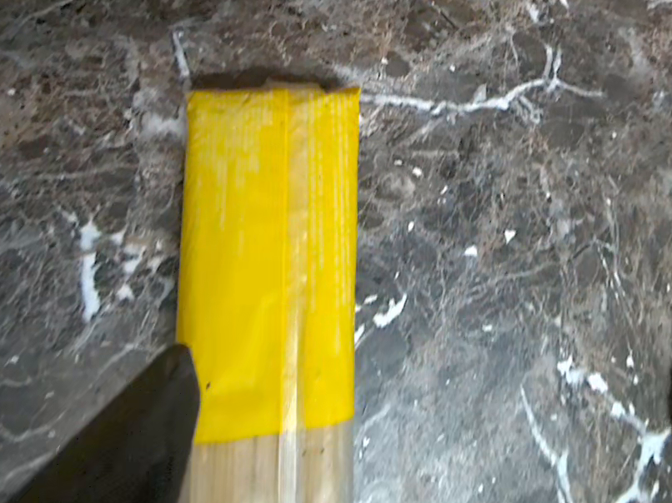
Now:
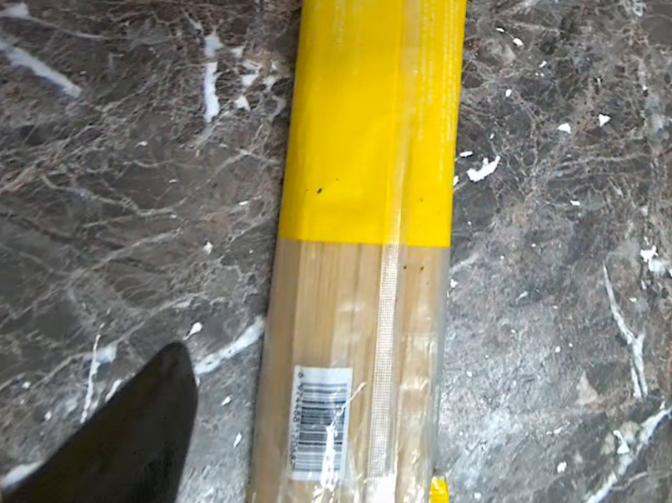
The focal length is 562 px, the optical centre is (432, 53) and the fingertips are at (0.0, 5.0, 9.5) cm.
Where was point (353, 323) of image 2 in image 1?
out of view
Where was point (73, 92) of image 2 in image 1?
out of view
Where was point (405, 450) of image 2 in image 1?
out of view
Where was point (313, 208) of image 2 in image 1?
[203, 406]
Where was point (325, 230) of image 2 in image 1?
[216, 428]
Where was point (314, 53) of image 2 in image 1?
[197, 235]
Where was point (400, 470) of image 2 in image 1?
out of view
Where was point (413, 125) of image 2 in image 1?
[305, 294]
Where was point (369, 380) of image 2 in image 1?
out of view
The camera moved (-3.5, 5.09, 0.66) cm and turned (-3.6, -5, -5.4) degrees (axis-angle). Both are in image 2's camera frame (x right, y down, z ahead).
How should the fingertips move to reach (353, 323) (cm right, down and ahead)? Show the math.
In image 1: out of view, so can't triangulate
Depth by eye: about 23.5 cm
Right of the camera: about -3.3 cm
Down from the camera: about 10.6 cm
Offset = (right, down, depth) - fingertips = (-3.3, 10.6, 23.5) - (0.0, 5.0, 9.5) = (-3.3, 5.6, 14.0) cm
Between the fingers? no
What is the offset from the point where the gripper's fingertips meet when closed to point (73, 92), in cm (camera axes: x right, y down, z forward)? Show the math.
In image 1: out of view, so can't triangulate
Depth by eye: about 24.0 cm
Right of the camera = (x - centre x) * depth / focal length = (73 - 432) * 24.0 / 562 = -15.3 cm
Down from the camera = (y - centre y) * depth / focal length = (92 - 53) * 24.0 / 562 = 1.7 cm
Offset = (right, down, depth) - fingertips = (-15.3, 1.7, 24.0) - (0.0, 5.0, 9.5) = (-15.3, -3.3, 14.5) cm
Between the fingers? no
